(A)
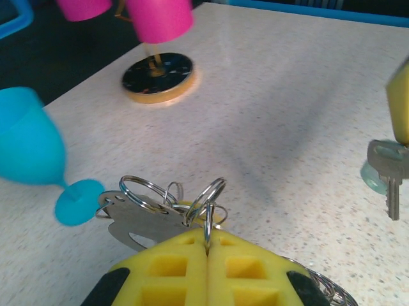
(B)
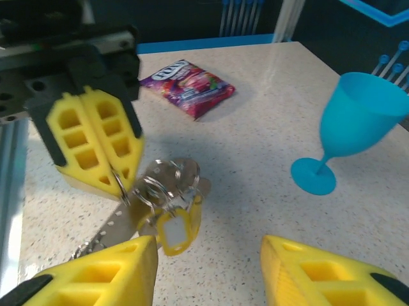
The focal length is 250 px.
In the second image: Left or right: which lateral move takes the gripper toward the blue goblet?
right
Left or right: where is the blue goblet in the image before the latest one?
left
